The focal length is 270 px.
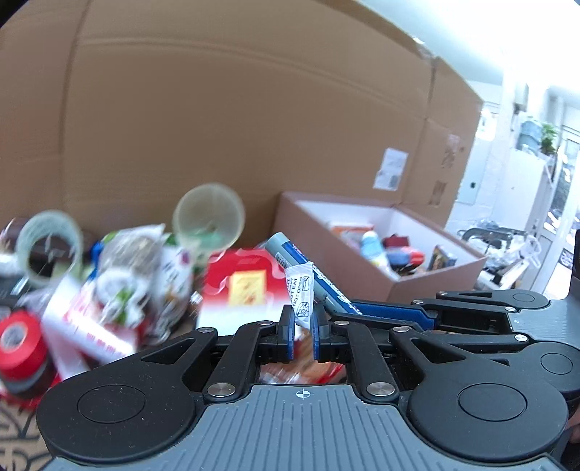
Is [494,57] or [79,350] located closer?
[79,350]

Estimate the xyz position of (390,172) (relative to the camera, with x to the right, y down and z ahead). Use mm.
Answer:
(196, -161, 556)

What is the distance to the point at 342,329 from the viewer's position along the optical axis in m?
0.110

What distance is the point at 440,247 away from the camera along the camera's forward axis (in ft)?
1.558

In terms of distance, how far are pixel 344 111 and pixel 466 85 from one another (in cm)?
46.7

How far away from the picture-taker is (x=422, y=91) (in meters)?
0.489

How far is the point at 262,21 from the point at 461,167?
71.6cm

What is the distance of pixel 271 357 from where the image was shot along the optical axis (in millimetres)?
101

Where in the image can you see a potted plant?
(547,135)

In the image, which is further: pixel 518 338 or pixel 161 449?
pixel 518 338

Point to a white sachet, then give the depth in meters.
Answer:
(299,294), 0.164 meters

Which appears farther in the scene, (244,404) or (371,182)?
(371,182)

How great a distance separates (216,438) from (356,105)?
0.499m

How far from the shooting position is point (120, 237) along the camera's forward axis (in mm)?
255

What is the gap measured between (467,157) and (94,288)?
95.5 cm

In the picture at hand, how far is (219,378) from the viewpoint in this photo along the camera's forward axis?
63 mm

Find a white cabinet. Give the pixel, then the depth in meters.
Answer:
(526, 188), 0.937 meters

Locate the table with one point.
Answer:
(17, 431)

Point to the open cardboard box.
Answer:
[365,285]

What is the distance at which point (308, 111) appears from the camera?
39.6 cm

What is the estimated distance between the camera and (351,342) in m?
0.093

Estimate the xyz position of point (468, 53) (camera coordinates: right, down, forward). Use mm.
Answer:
(1381, -1594, 1487)
